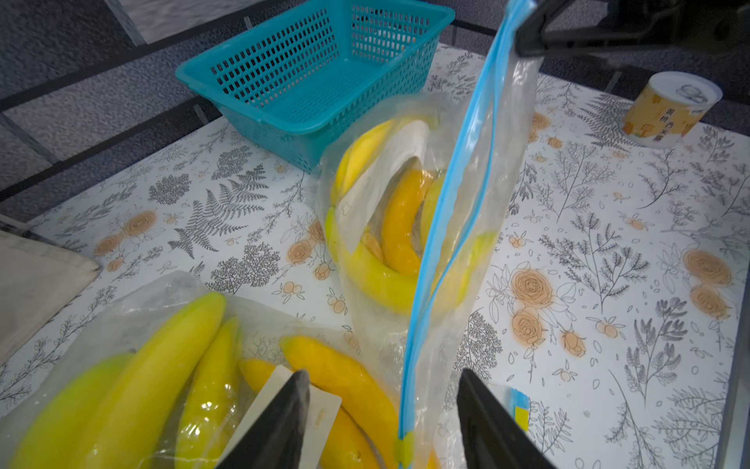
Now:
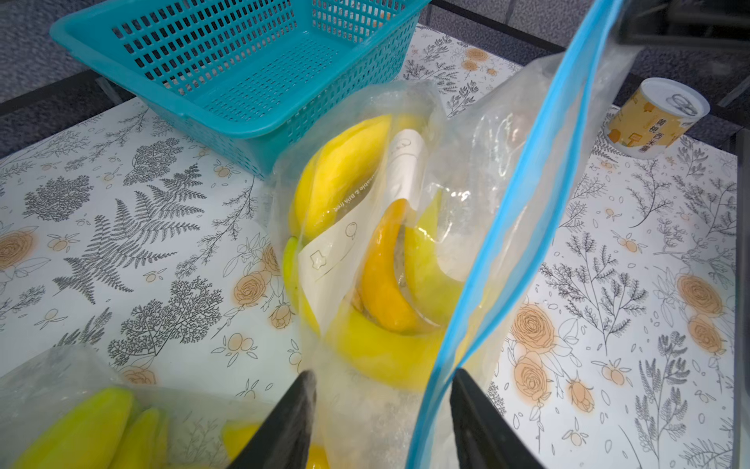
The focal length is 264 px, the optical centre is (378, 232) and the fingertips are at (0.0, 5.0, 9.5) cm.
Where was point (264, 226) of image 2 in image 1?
[311, 208]
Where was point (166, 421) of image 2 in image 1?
[242, 330]
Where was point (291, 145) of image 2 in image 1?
[332, 143]
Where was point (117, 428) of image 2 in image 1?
[215, 323]
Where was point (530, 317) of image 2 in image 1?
[530, 280]
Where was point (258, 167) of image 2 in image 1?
[308, 161]
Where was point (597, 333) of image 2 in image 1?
[594, 295]
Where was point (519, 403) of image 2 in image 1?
[515, 345]
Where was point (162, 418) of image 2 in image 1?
[241, 326]
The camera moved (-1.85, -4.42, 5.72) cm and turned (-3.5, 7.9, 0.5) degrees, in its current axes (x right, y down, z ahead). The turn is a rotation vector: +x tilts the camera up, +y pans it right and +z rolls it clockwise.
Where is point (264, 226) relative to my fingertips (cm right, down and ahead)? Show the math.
Match in image 1: (311, 208)
Lens distortion: small
Corrected for the turn = (311, 208) rotated by (3.5, -7.9, -0.5) degrees = (270, 191)
Disparity in y = 191 − 226 = -35 px
Pixels from centre = 191 − 232 = -41 px
Depth = (focal length × move down − pixels from centre × move ahead) ÷ disparity = (264 × (-4.42) − (-41) × 5.72) ÷ (-35) = (-1166.88 − (-234.52)) ÷ (-35) = -932.36 ÷ (-35) = 26.6 cm
Right of the camera = (x − centre x) × depth ÷ focal length = (264 − 378) × 26.6 ÷ 264 = -11.5 cm
Down from the camera = (y − centre y) × depth ÷ focal length = (226 − 232) × 26.6 ÷ 264 = -0.6 cm
Offset = (right, down, depth) − fingertips = (-11.5, -0.6, 26.6) − (0.0, 5.0, 9.5) = (-11.5, -5.6, 17.1) cm
Between the fingers? no
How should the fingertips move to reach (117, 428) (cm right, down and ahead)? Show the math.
Match in image 1: (215, 323)
Lens distortion: small
Corrected for the turn = (215, 323) rotated by (3.5, -7.9, -0.5) degrees = (165, 315)
Disparity in y = 315 − 428 = -113 px
Pixels from centre = 315 − 232 = 83 px
Depth = (focal length × move down − pixels from centre × move ahead) ÷ disparity = (264 × (-4.42) − 83 × 5.72) ÷ (-113) = (-1166.88 − 474.76) ÷ (-113) = -1641.64 ÷ (-113) = 14.5 cm
Right of the camera ≈ -14.4 cm
Down from the camera ≈ 10.1 cm
Offset = (right, down, depth) − fingertips = (-14.4, 10.1, 14.5) − (0.0, 5.0, 9.5) = (-14.4, 5.1, 5.0) cm
Between the fingers? no
